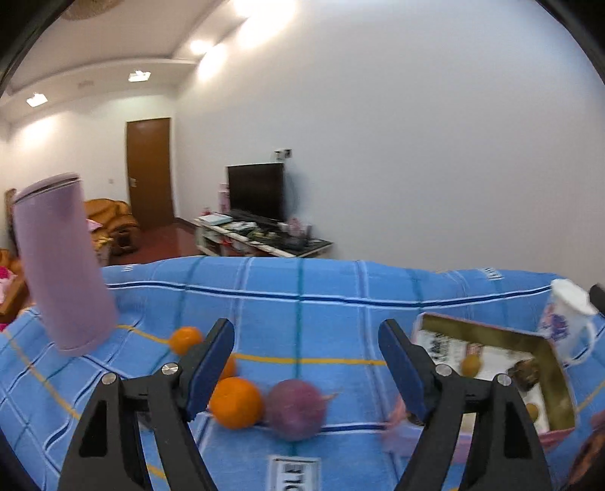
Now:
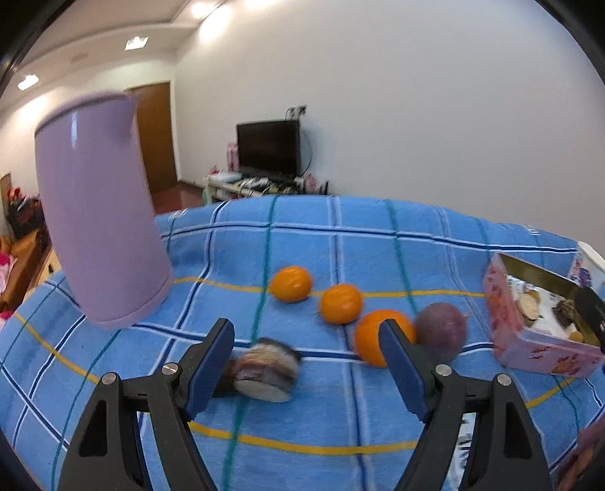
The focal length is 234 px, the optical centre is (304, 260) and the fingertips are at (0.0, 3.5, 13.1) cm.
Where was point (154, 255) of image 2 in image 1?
[100, 303]
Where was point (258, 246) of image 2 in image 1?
[175, 304]
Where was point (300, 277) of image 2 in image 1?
[190, 337]
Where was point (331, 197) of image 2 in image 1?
[253, 257]
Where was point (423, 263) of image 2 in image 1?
[325, 328]
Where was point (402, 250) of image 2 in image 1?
[302, 315]
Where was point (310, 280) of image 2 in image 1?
[200, 341]
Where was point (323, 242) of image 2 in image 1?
[227, 304]
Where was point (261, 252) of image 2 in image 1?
[176, 310]
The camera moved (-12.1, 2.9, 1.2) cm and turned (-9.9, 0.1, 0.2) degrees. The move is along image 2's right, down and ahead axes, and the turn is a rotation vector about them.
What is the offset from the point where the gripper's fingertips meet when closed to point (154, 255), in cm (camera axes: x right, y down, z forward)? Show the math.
In image 1: (100, 303)
Lens distortion: too large to triangulate
Estimated depth ≈ 21.2 cm
Right of the camera ≈ -16.1 cm
Down from the camera ≈ -0.5 cm
Offset = (right, down, depth) - fingertips = (-16.1, -0.5, 21.2) - (0.0, 3.5, 13.1) = (-16.1, -4.0, 8.1) cm
Is that point where the fingertips would close? no
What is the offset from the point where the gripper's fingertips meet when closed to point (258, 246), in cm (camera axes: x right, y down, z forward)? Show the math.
In image 1: (175, 304)
Lens distortion: too large to triangulate
Estimated depth ≈ 26.7 cm
Right of the camera = (x - centre x) × depth / focal length = (258 - 304) × 26.7 / 234 = -5.2 cm
Down from the camera = (y - centre y) × depth / focal length = (246 - 260) × 26.7 / 234 = -1.6 cm
Offset = (right, down, depth) - fingertips = (-5.2, -1.6, 26.7) - (0.0, 3.5, 13.1) = (-5.2, -5.1, 13.6) cm
Is that point where the fingertips would close? no
